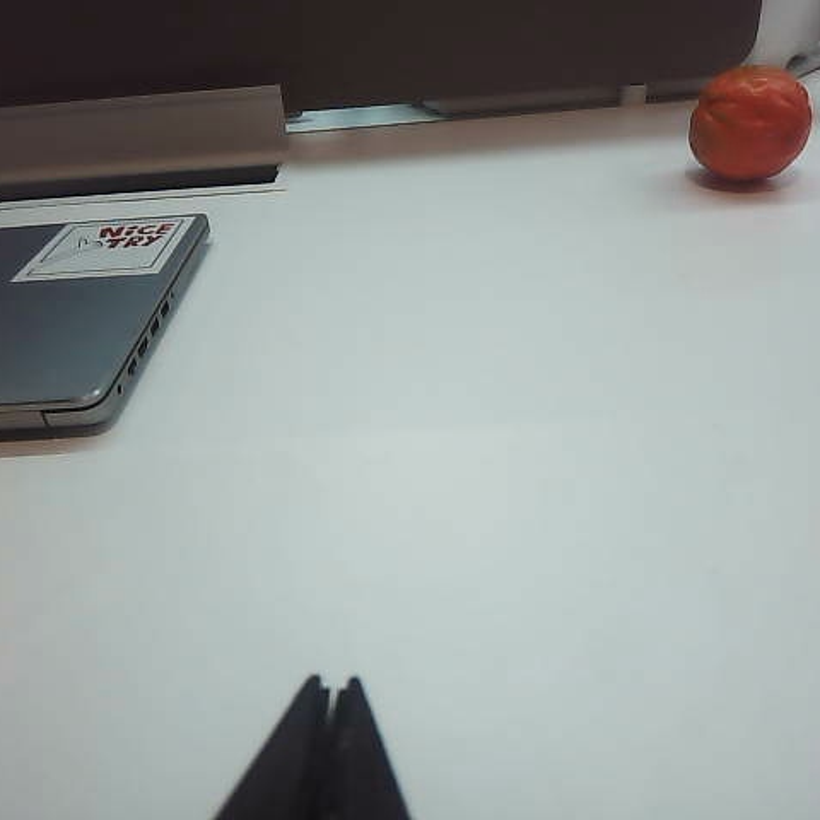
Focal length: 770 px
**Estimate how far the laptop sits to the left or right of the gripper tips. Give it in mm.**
209 mm left.

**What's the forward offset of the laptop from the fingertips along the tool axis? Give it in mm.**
304 mm.

